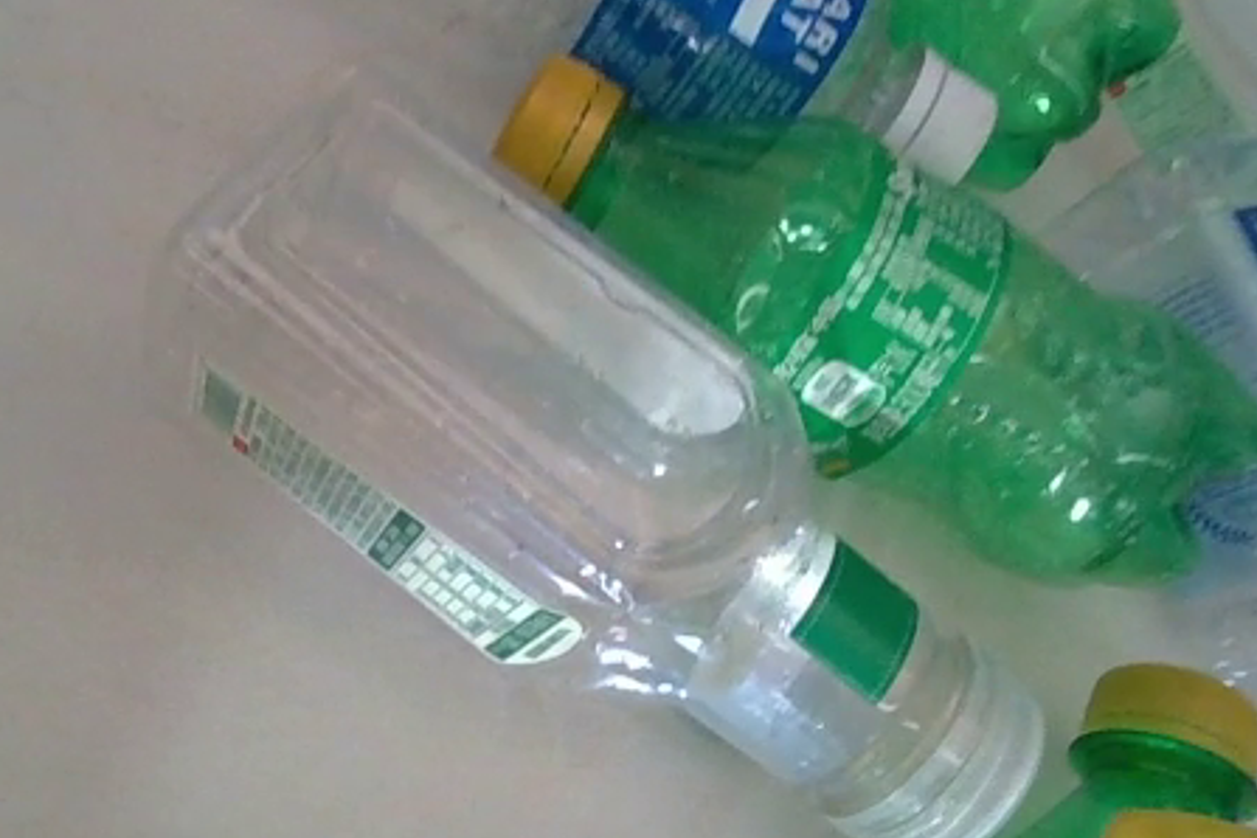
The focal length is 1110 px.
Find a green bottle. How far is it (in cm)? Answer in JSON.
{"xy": [1055, 414], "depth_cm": 20.4}
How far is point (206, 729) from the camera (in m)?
0.19
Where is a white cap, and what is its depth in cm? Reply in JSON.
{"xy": [943, 127], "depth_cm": 23.8}
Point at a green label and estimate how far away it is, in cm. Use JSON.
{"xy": [468, 591], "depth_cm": 17.6}
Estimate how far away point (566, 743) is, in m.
0.21
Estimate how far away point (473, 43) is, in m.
0.26
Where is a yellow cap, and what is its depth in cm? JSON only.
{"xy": [566, 111], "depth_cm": 20.4}
